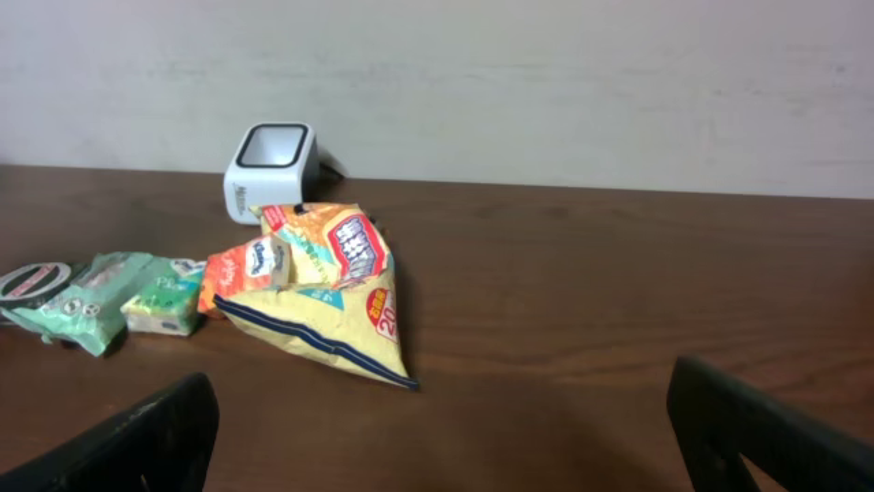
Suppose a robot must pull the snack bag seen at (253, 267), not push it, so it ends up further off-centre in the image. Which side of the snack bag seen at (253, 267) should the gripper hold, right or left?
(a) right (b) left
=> b
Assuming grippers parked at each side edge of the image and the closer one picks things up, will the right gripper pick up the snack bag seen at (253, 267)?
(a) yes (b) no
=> b
